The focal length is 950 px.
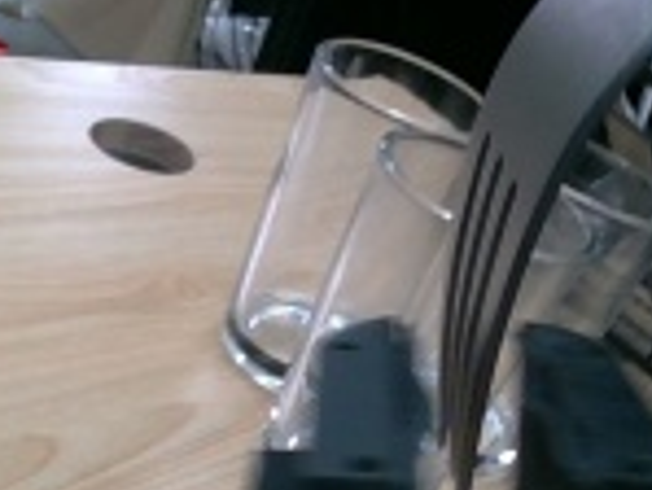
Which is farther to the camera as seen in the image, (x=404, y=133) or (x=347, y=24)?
(x=347, y=24)

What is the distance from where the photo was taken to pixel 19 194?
37.9 cm

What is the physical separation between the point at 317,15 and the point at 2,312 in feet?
4.405

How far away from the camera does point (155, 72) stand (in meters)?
0.534

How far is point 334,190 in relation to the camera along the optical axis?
0.292 metres

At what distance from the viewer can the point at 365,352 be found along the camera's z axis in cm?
11.1

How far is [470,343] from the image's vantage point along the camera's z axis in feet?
0.406

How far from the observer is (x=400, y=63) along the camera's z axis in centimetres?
32.6

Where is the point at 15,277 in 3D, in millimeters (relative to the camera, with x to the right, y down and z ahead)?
(-106, 12, 332)

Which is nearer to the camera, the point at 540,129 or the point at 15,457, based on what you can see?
the point at 540,129

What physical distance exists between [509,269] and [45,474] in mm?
190

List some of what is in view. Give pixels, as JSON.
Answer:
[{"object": "metal fork", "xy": [544, 89]}]

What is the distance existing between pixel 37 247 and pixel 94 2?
1984 mm

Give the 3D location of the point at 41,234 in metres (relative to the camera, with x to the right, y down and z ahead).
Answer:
(-0.105, -0.003, 0.360)

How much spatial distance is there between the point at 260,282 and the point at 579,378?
233 millimetres

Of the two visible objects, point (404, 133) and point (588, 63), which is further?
point (404, 133)

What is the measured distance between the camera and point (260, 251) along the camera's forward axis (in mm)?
324

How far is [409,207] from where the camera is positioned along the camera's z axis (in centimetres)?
23.5
